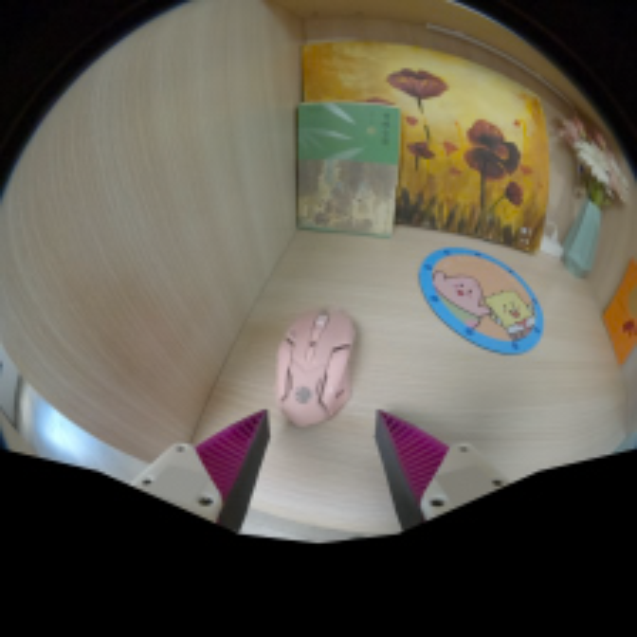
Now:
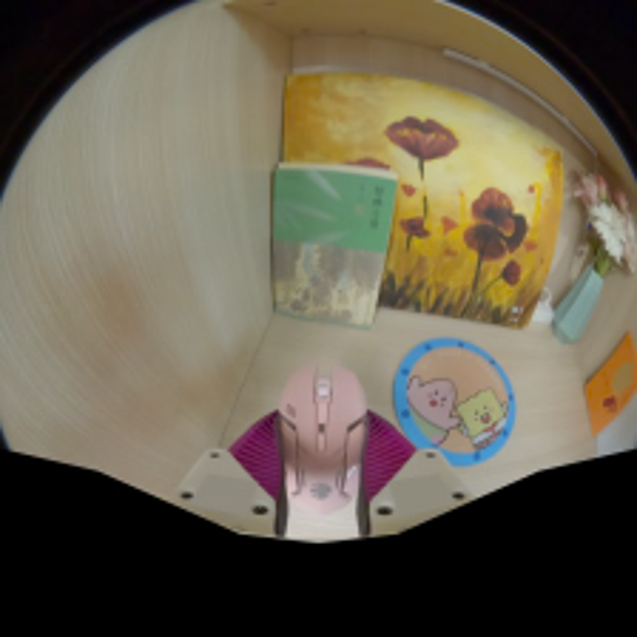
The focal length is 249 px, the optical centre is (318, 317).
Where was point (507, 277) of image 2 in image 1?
[511, 197]
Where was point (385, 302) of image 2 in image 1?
[402, 218]
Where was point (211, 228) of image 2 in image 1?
[253, 121]
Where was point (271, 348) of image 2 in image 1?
[296, 253]
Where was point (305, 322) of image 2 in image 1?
[328, 235]
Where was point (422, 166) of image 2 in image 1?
[420, 103]
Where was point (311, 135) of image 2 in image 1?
[326, 83]
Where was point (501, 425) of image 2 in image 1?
[531, 322]
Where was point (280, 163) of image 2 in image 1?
[301, 103]
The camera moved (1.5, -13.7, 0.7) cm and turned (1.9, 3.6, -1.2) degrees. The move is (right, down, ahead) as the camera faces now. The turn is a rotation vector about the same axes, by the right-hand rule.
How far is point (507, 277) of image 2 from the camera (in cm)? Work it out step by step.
In image 1: (511, 197)
Lens distortion: too large to triangulate
Estimated depth ≈ 33.7 cm
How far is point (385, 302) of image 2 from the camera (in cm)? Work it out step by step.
In image 1: (402, 218)
Lens distortion: too large to triangulate
Estimated depth ≈ 42.0 cm
